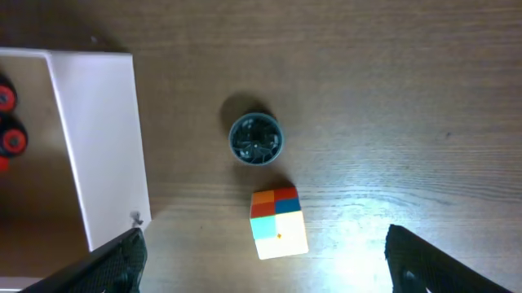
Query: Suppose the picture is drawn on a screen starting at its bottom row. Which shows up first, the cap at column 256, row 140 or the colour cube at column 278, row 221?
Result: the colour cube
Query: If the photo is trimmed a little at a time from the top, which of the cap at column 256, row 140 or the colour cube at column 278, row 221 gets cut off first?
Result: the cap
